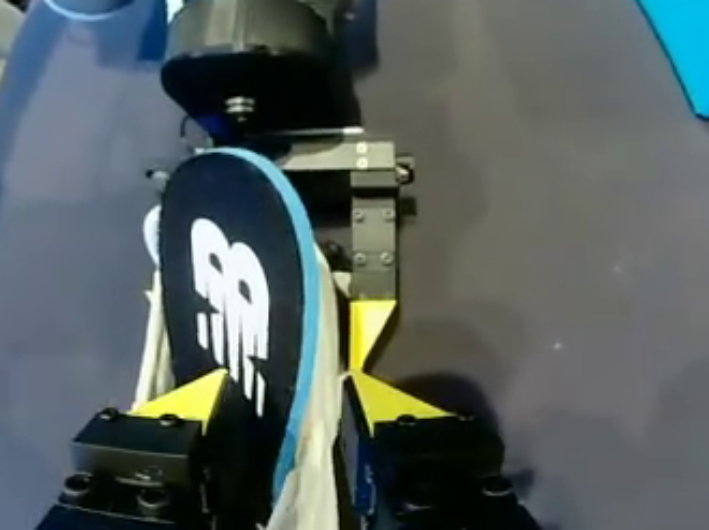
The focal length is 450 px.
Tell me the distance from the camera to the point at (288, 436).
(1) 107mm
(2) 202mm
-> (1) 107mm
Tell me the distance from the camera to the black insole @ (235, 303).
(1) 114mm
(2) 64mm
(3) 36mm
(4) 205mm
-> (1) 114mm
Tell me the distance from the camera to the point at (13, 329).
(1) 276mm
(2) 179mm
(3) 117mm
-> (1) 276mm
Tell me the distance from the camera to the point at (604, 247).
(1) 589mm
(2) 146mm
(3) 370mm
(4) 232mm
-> (4) 232mm
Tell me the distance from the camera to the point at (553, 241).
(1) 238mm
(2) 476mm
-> (1) 238mm
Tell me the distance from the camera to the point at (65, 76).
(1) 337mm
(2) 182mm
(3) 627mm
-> (1) 337mm
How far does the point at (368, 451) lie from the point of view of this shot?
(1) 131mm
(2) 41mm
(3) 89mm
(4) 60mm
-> (3) 89mm
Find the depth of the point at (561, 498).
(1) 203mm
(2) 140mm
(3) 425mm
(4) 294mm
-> (1) 203mm
